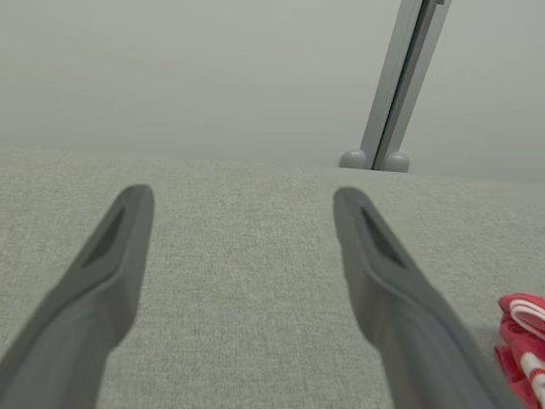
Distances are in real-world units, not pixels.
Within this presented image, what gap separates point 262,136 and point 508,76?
1.219 feet

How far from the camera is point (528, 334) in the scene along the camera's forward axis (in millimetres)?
237

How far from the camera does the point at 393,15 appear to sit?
63.1 cm

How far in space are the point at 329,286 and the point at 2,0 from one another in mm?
555

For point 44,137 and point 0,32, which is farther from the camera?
point 44,137

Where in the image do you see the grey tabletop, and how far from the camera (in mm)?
(240,398), 223 mm

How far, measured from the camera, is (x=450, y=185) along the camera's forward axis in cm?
43.5

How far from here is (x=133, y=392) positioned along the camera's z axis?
0.217 meters

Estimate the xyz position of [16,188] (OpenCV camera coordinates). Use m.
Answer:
(-0.185, -0.011, 0.339)

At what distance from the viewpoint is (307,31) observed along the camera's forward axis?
63.1cm

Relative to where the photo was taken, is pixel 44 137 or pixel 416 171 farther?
pixel 416 171

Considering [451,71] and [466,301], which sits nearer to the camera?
[466,301]

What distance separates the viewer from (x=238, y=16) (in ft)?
1.997

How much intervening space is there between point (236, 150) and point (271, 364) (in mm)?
507

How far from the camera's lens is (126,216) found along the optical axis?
9.3cm

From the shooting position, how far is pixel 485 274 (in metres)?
0.323

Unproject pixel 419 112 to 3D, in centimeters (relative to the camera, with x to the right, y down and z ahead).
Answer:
(22.2, -14.0, 72.5)

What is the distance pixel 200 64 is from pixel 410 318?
615mm
